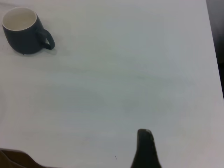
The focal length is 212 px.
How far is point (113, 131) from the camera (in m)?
0.473
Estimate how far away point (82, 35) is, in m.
0.604
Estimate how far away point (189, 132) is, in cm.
48.0
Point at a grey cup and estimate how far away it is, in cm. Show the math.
Pixel: (22, 31)
Edge pixels: (9, 44), (41, 22)
Size in pixels = sqrt((41 - 9)^2 + (44 - 22)^2) = 39 px
Physical size ≈ 9.5 cm
Distance = focal length * physical size / size in pixels = 212 * 9.5 / 39 = 51.6 cm
